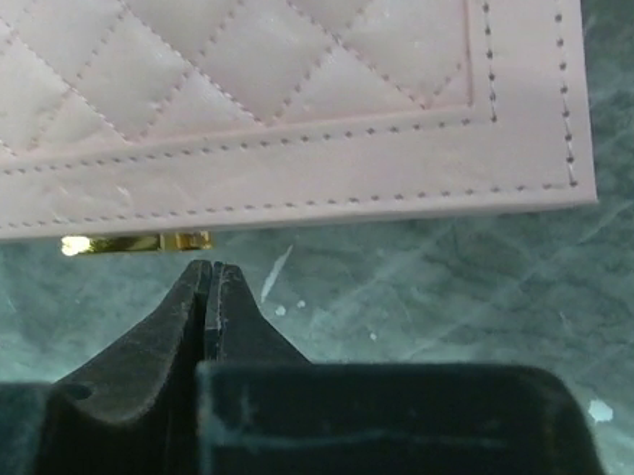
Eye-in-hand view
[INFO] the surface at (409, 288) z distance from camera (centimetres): 23.1
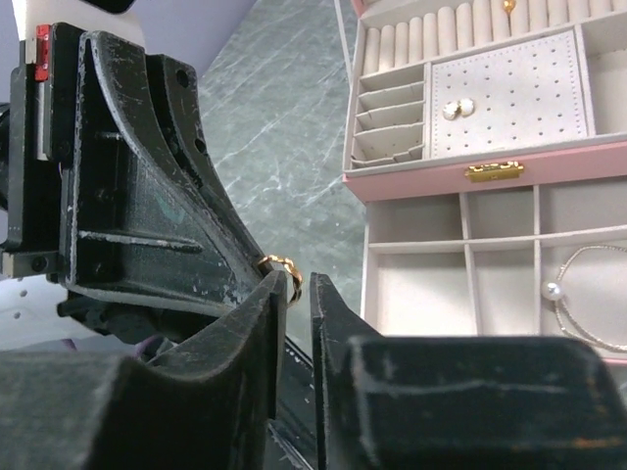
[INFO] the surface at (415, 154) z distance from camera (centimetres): 32.7
